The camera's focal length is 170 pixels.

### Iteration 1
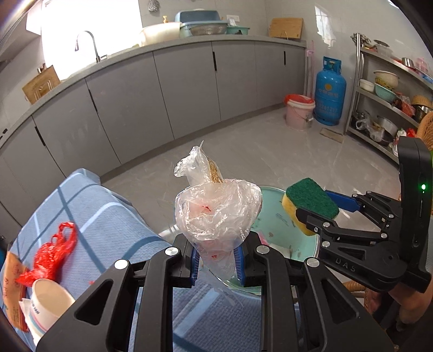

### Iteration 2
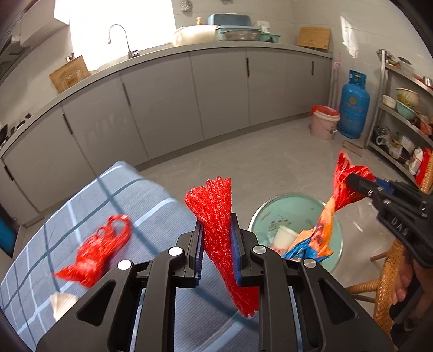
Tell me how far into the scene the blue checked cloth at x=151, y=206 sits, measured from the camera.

26.9 cm.

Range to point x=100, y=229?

22.3 cm.

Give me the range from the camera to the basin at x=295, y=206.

38.3 cm.

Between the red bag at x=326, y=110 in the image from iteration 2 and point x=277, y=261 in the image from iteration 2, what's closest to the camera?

Point x=277, y=261 in the image from iteration 2.

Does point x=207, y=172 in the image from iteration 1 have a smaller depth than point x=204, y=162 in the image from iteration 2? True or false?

True.

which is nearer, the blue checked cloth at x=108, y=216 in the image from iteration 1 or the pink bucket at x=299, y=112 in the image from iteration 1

The blue checked cloth.

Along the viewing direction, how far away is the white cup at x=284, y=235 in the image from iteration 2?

37.0 cm.

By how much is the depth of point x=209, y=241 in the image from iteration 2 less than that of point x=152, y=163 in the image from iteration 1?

103.0 cm.

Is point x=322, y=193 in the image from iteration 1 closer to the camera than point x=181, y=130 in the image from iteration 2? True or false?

True.

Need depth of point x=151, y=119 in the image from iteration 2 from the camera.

96.0 cm.

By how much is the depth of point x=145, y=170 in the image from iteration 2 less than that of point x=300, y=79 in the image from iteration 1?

30.6 cm.

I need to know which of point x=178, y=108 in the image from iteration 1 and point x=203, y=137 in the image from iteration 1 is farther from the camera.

Point x=203, y=137 in the image from iteration 1.

